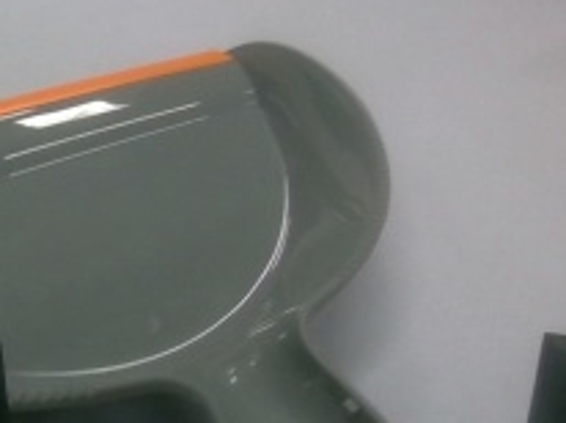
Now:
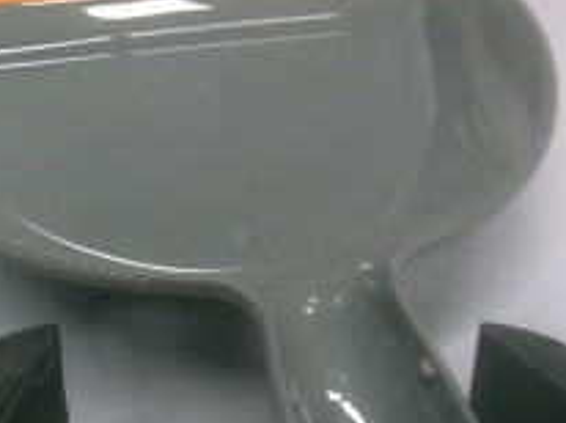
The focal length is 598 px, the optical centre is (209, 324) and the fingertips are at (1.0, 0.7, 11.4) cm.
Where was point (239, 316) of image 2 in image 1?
[173, 408]
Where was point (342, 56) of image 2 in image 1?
[198, 143]
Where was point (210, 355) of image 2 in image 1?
out of view
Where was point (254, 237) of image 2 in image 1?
[165, 322]
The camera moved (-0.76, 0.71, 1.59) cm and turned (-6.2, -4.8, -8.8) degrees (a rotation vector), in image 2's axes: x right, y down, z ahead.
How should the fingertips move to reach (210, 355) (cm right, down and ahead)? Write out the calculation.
Match in image 1: out of view, so can't triangulate
Depth by eye ≈ 13.4 cm
Right of the camera = (x - centre x) * depth / focal length = (210 - 209) * 13.4 / 598 = 0.0 cm
Down from the camera = (y - centre y) * depth / focal length = (355 - 324) * 13.4 / 598 = 0.7 cm
Offset = (right, down, depth) - fingertips = (0.0, 0.7, 13.4) - (1.0, 0.7, 11.4) = (-1.0, 0.0, 2.0) cm
Would closing now pinch that exact spot? no
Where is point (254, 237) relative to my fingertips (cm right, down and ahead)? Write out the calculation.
Match in image 1: (165, 322)
Lens distortion: small
Corrected for the turn = (165, 322) rotated by (6.2, 4.8, 8.8) degrees = (221, 254)
Disparity in x = 221 - 254 = -33 px
Pixels from centre = 221 - 209 = 12 px
Depth = (focal length * move right - pixels from centre * move ahead) / disparity = (598 * (-0.76) - 12 * 1.59) / (-33) = (-454.48 - 19.08) / (-33) = -473.56 / (-33) = 14.4 cm
Right of the camera = (x - centre x) * depth / focal length = (254 - 209) * 14.4 / 598 = 1.1 cm
Down from the camera = (y - centre y) * depth / focal length = (237 - 324) * 14.4 / 598 = -2.1 cm
Offset = (right, down, depth) - fingertips = (1.1, -2.1, 14.4) - (1.0, 0.7, 11.4) = (0.1, -2.8, 3.0) cm
Would closing now pinch that exact spot? no
